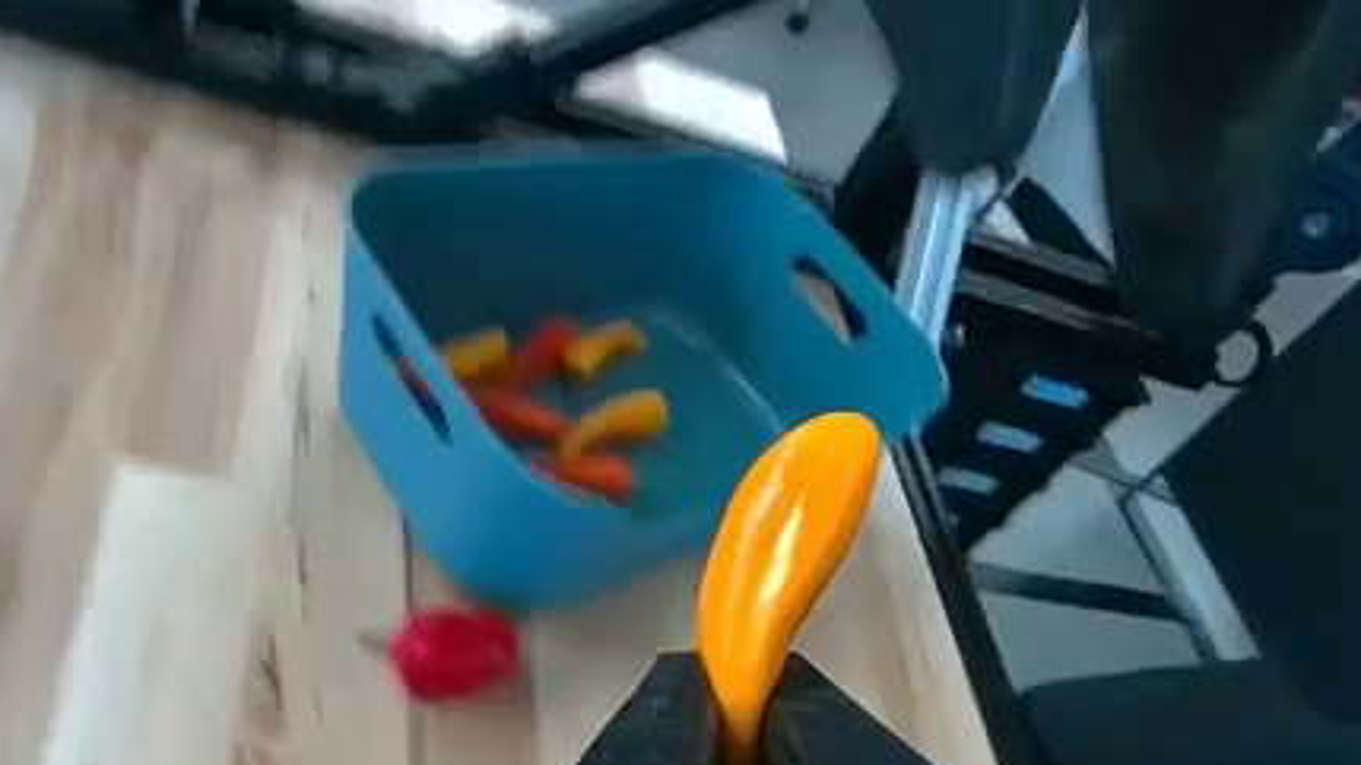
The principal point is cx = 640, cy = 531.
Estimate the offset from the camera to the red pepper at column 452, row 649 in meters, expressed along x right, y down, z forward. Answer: (-0.054, 0.035, 0.299)
